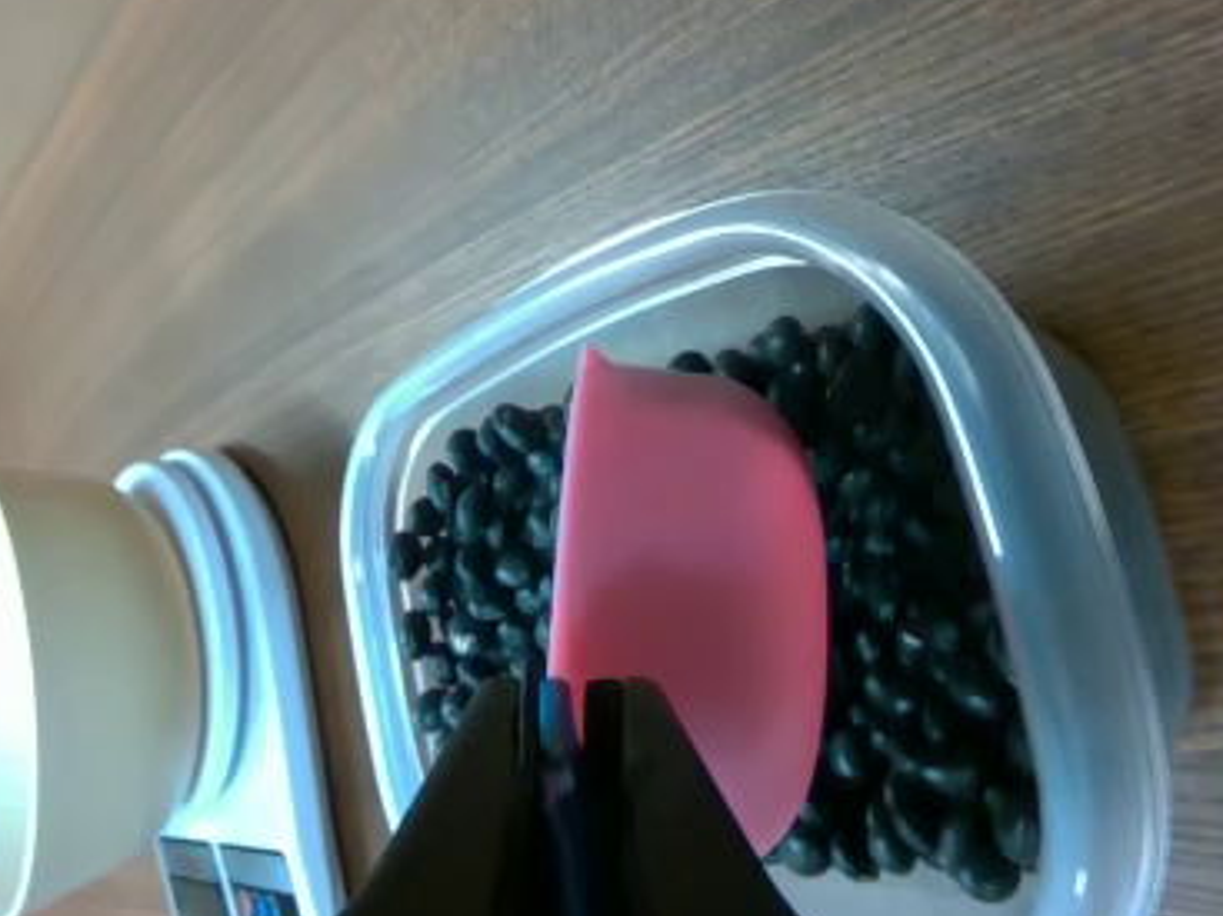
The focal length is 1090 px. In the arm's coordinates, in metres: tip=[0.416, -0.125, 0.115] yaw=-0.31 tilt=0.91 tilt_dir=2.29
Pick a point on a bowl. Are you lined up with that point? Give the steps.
Bowl: at (804, 254)
Where the gripper would land if lowered vertically: (1116, 546)
Gap right in the image ≈ -0.017 m
Gap up in the image ≈ 0.045 m
Image right, in the arm's axes = (cos(yaw), sin(yaw)) = (cos(-0.31), sin(-0.31)) = (0.952, -0.305)
Image up, in the arm's axes = (-sin(yaw), cos(yaw)) = (0.305, 0.952)
Move = gap right × image right + gap up × image up = -0.017 × (0.952, -0.305) + 0.045 × (0.305, 0.952) = (-0.002, 0.048) m
Target = tip + move = (0.416, -0.125) + (-0.002, 0.048) = (0.414, -0.077) m
Distance to move = √((-0.002)² + 0.048²) = 0.048 m
Lined up (within 0.02 m)? 0.048 ≥ 0.02, so no
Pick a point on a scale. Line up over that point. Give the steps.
Scale: at (248, 864)
Where the gripper would land if lowered vertically: (1116, 546)
Gap right in the image ≈ -0.318 m
Gap up in the image ≈ -0.172 m
Image right, in the arm's axes = (cos(yaw), sin(yaw)) = (cos(-0.31), sin(-0.31)) = (0.952, -0.305)
Image up, in the arm's axes = (-sin(yaw), cos(yaw)) = (0.305, 0.952)
Move = gap right × image right + gap up × image up = -0.318 × (0.952, -0.305) + (-0.172) × (0.305, 0.952) = (-0.355, -0.067) m
Target = tip + move = (0.416, -0.125) + (-0.355, -0.067) = (0.061, -0.192) m
Distance to move = √((-0.355)² + (-0.067)²) = 0.361 m
Lined up already (within 0.02 m)? 0.361 ≥ 0.02, so no
